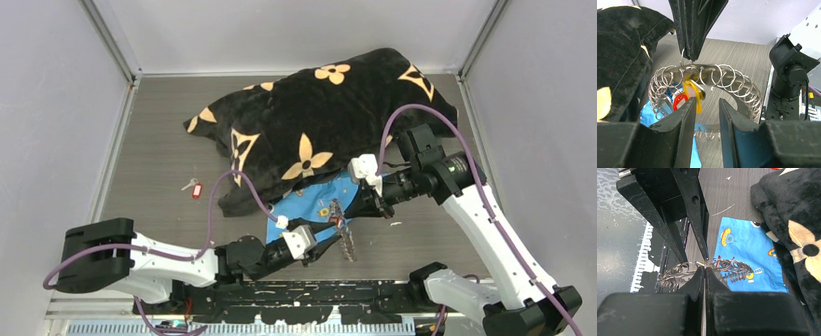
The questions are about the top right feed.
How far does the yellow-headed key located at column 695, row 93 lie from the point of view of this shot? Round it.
Close to 14 centimeters.
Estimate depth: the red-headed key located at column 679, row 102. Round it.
Maybe 15 centimeters.
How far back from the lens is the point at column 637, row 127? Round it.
It's roughly 3 centimeters from the lens.
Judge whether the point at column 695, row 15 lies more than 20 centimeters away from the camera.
no
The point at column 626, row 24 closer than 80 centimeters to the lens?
yes
